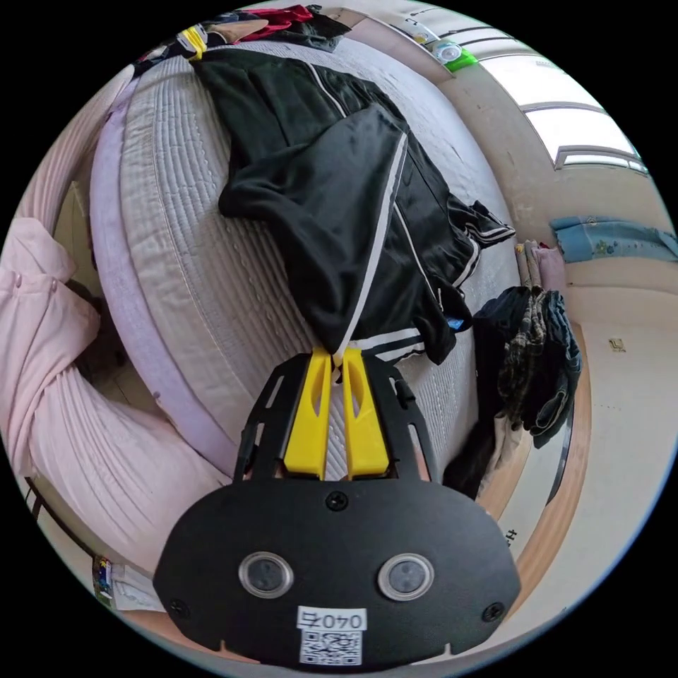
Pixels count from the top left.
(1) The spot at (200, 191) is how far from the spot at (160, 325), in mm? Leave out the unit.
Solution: 132
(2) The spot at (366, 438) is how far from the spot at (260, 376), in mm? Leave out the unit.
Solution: 141
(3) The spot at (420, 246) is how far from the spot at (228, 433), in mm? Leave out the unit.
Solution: 366
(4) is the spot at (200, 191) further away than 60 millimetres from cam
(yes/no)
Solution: yes
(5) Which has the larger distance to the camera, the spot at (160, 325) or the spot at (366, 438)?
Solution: spot at (160, 325)
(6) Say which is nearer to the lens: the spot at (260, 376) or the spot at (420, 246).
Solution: spot at (260, 376)
